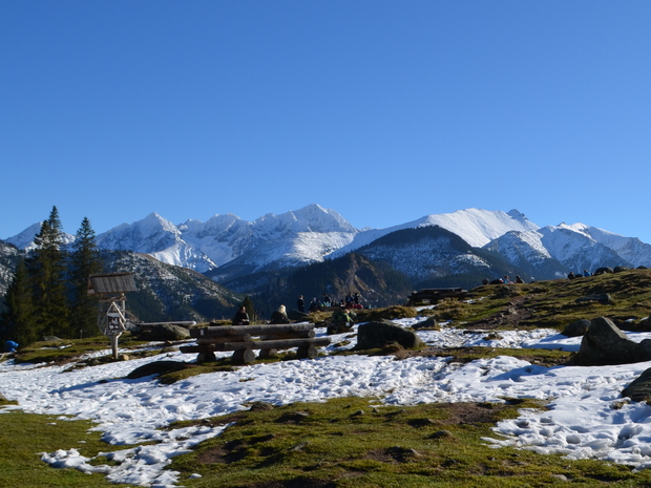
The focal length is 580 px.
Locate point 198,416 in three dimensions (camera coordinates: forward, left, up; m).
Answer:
(16.17, 3.43, -4.78)

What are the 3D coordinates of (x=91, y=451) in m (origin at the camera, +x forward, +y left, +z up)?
(12.96, 5.01, -4.55)

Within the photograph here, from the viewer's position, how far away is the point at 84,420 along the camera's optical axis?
16.7 metres

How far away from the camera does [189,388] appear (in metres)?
19.9

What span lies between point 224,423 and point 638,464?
9695 millimetres

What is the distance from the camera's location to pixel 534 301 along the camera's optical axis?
40809 millimetres

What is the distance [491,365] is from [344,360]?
6.36 metres

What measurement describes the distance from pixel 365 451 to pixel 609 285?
1510 inches

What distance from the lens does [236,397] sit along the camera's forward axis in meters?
18.2

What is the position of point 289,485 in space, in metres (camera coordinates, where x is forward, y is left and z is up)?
(8.89, 0.54, -3.76)

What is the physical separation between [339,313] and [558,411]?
24.1 metres

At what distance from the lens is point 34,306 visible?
264 ft

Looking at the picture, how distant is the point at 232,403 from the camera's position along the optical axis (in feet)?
57.1

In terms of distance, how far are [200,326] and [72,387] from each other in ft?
27.0

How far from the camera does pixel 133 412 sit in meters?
17.1

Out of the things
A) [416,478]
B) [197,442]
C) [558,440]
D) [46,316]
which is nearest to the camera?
[416,478]

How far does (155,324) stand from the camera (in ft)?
154

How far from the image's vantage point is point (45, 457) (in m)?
12.6

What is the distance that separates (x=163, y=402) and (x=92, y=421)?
2231mm

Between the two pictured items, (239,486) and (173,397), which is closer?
(239,486)

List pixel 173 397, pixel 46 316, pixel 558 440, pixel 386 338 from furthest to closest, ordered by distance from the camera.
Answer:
pixel 46 316 → pixel 386 338 → pixel 173 397 → pixel 558 440

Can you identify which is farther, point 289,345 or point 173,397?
point 289,345
